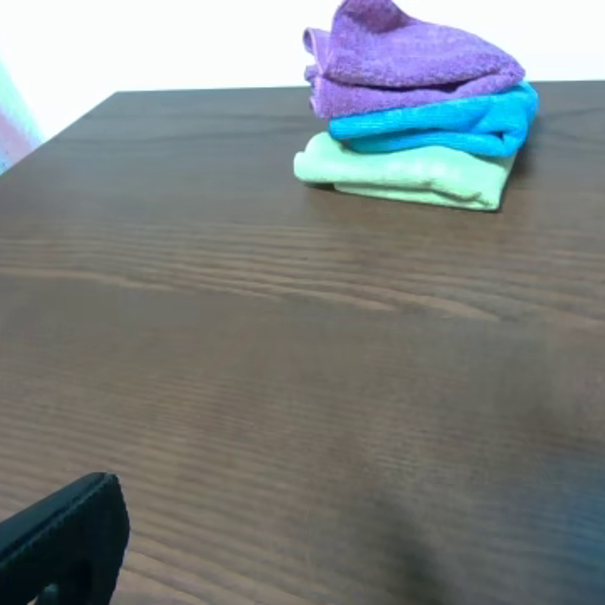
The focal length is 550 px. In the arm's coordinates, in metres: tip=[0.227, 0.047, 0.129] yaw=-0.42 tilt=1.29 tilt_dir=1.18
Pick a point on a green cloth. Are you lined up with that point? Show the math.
Green cloth: pixel (426, 175)
Where the gripper would land if lowered straight down: below the image
Error right in the image ≈ 0.032 m
Error up in the image ≈ 0.304 m
Image right, in the arm's axes = (cos(yaw), sin(yaw)) = (cos(-0.42), sin(-0.42)) = (0.913, -0.408)
Image up, in the arm's axes = (-sin(yaw), cos(yaw)) = (0.408, 0.913)
Move = error right × image right + error up × image up = 0.032 × (0.913, -0.408) + 0.304 × (0.408, 0.913) = (0.153, 0.264) m
Goal = tip + move = (0.227, 0.047) + (0.153, 0.264) = (0.380, 0.311) m
Distance to move = √(0.153² + 0.264²) = 0.305 m
Lined up (within 0.02 m)? 0.305 ≥ 0.02, so no
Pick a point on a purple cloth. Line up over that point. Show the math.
Purple cloth: pixel (397, 61)
Where the gripper would land if lowered straight down: below the image
Error right in the image ≈ 0.017 m
Error up in the image ≈ 0.347 m
Image right, in the arm's axes = (cos(yaw), sin(yaw)) = (cos(-0.42), sin(-0.42)) = (0.913, -0.408)
Image up, in the arm's axes = (-sin(yaw), cos(yaw)) = (0.408, 0.913)
Move = error right × image right + error up × image up = 0.017 × (0.913, -0.408) + 0.347 × (0.408, 0.913) = (0.157, 0.310) m
Goal = tip + move = (0.227, 0.047) + (0.157, 0.310) = (0.384, 0.357) m
Distance to move = √(0.157² + 0.310²) = 0.347 m
Lined up to begin with (within 0.02 m)? 0.347 ≥ 0.02, so no
